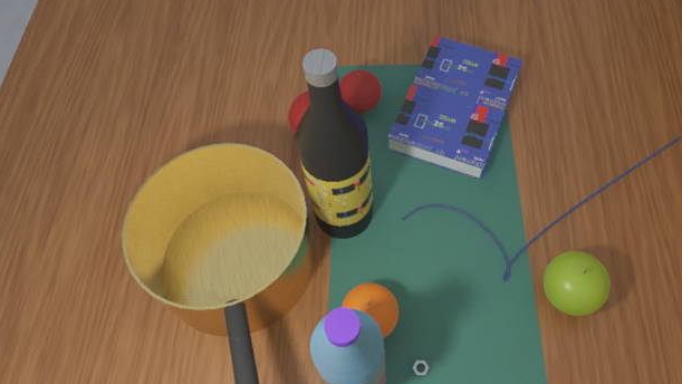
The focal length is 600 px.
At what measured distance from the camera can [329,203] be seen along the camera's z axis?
0.689 meters

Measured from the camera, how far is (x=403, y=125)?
81.3cm

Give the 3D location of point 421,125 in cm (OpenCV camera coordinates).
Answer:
(11.0, -9.1, 81.1)

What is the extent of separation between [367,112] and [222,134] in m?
0.209

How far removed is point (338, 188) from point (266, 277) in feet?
0.569

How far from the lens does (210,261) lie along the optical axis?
770 mm

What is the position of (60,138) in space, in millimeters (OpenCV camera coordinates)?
(-396, -77, 882)

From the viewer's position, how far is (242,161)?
2.443 feet

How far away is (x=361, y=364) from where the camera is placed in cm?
53.8

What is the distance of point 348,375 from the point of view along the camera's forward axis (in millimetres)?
542

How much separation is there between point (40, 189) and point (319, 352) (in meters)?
0.511

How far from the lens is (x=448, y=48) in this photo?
2.859ft

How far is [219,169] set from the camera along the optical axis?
76.0cm

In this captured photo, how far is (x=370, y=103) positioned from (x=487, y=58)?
0.623 feet
